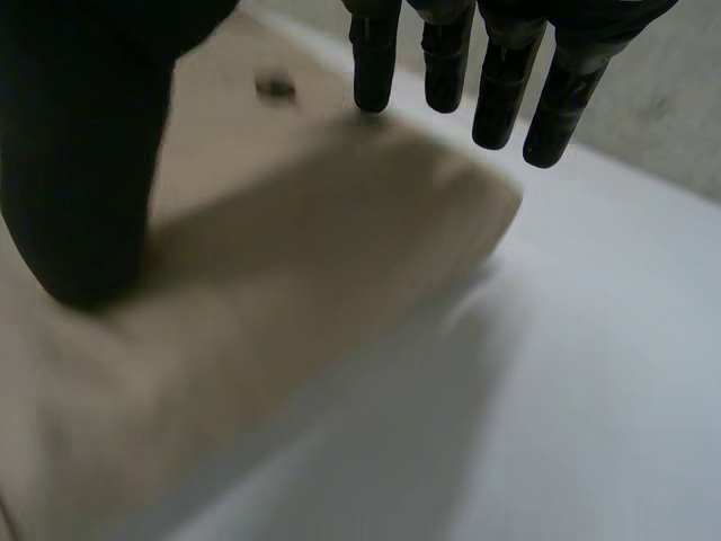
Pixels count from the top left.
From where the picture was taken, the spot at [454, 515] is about 9.4 inches away.
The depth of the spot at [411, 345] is 12.3 inches.
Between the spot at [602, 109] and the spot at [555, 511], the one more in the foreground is the spot at [555, 511].
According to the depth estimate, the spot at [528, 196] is 18.4 inches from the camera.
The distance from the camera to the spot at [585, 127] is 22.2 inches.
